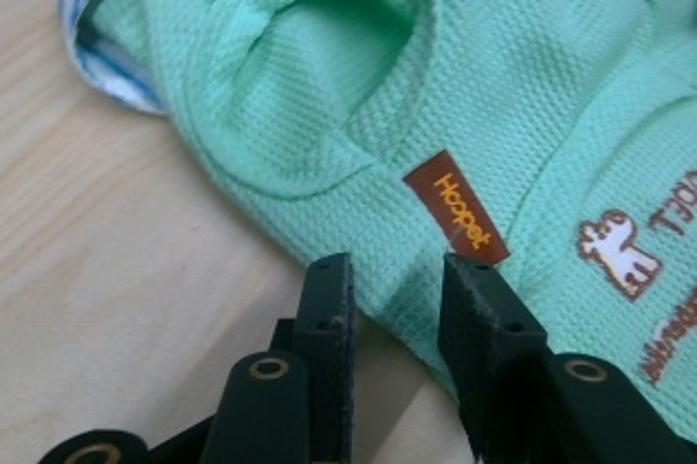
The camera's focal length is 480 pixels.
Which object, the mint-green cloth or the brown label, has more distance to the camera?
That would be the mint-green cloth.
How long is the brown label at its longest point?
About 0.028 m, I think.
